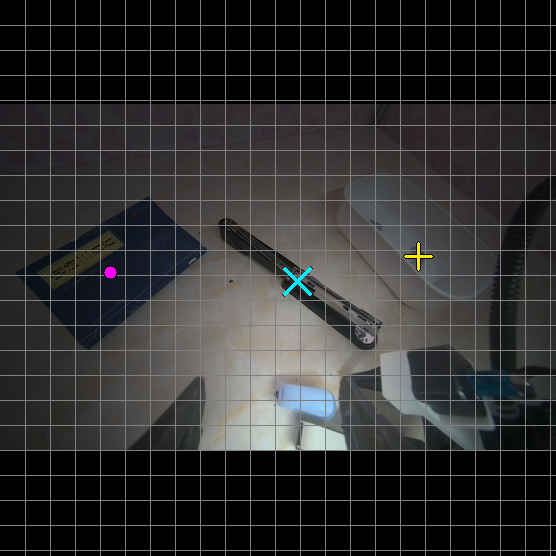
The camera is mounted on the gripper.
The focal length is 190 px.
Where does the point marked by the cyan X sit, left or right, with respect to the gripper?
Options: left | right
right
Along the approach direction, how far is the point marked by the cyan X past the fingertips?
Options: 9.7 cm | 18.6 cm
18.6 cm
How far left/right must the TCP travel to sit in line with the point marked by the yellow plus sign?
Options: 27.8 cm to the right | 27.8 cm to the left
27.8 cm to the right
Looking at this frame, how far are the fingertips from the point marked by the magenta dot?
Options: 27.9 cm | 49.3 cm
27.9 cm
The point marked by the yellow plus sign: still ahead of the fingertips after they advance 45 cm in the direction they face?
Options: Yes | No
No
